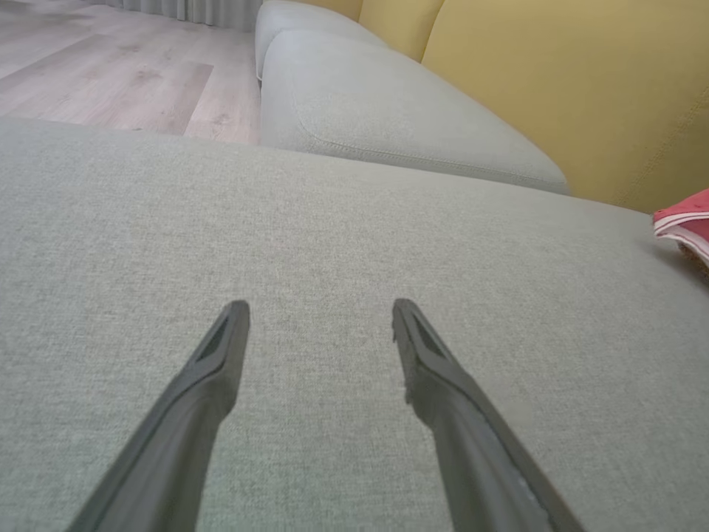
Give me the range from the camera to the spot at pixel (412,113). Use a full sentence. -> The spot at pixel (412,113) appears at a camera distance of 689 mm.
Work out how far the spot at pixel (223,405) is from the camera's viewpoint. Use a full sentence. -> In this image, the depth of the spot at pixel (223,405) is roughly 78 mm.
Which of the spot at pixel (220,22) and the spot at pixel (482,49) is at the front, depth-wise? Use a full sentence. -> Between the spot at pixel (220,22) and the spot at pixel (482,49), the one more in the foreground is the spot at pixel (482,49).
